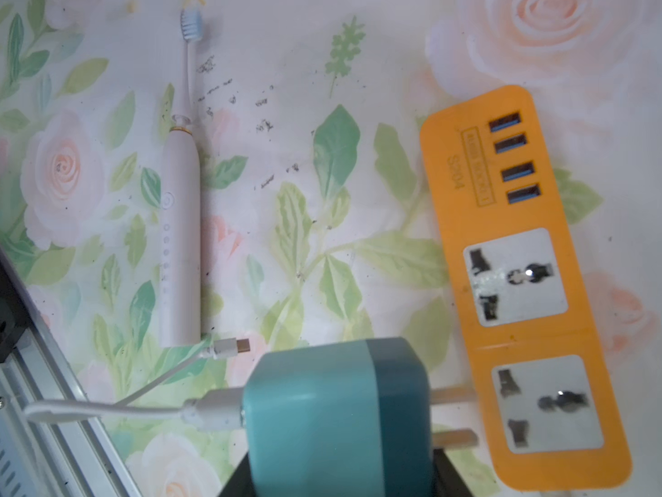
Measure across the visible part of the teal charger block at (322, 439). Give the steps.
Actual size ≈ 4.3 cm
Endpoints: (249, 448), (430, 427)
Apparent size = √((430 − 249)² + (448 − 427)²) = 182 px
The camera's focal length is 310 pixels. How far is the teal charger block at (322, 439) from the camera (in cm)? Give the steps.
Distance = focal length × actual size / apparent size = 310 × 4.3 / 182 = 7.3 cm
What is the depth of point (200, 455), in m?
0.209
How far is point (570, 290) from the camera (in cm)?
12.2
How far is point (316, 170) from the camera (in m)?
0.193
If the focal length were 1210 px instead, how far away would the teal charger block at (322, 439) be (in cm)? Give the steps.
Distance = focal length × actual size / apparent size = 1210 × 4.3 / 182 = 28.6 cm
